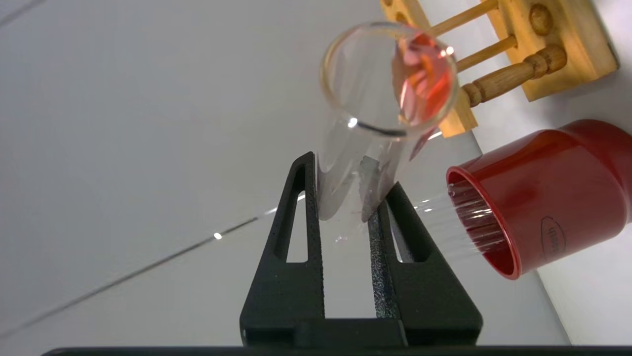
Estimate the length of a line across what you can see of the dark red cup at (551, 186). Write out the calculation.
True size ≈ 7.4 cm
Opposite edges: (529, 135), (578, 250)
Size in the image = √((578 - 529)² + (250 - 135)²) = 125 px
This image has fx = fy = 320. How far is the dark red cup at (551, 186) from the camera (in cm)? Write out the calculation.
Depth = focal length × true size / size in the image = 320 × 7.4 / 125 = 18.9 cm
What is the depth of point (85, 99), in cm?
43.7
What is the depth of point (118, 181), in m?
0.443
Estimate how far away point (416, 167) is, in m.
0.401
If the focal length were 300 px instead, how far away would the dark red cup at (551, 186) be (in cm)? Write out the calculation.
Depth = focal length × true size / size in the image = 300 × 7.4 / 125 = 17.8 cm
